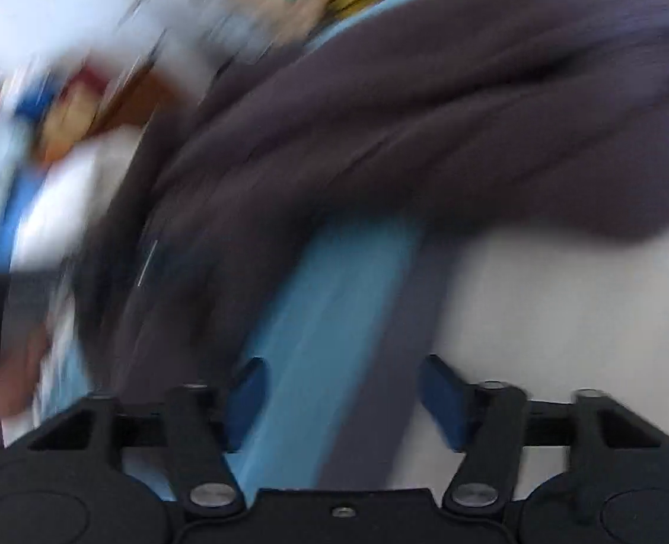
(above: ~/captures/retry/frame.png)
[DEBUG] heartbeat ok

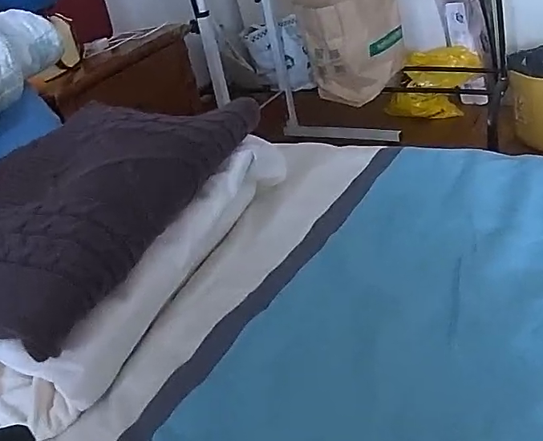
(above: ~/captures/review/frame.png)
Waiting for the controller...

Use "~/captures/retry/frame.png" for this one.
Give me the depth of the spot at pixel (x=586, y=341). 122 mm
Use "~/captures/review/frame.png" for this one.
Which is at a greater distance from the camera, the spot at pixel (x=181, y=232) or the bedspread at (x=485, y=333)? The spot at pixel (x=181, y=232)
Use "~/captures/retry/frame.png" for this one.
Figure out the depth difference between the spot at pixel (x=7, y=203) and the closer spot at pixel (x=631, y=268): 563 mm
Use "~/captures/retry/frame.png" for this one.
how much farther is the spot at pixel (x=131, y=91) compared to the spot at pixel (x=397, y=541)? 1154 mm
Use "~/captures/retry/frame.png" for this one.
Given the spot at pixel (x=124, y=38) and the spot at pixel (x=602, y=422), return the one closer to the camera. The spot at pixel (x=602, y=422)
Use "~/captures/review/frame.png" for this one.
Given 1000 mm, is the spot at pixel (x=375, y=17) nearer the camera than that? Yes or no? No
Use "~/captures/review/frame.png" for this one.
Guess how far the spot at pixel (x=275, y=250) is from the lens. 612 mm
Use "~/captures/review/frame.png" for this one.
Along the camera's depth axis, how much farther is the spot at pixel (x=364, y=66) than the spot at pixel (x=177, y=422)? 1182 mm
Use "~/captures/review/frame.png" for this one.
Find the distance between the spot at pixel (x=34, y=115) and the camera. 760 mm
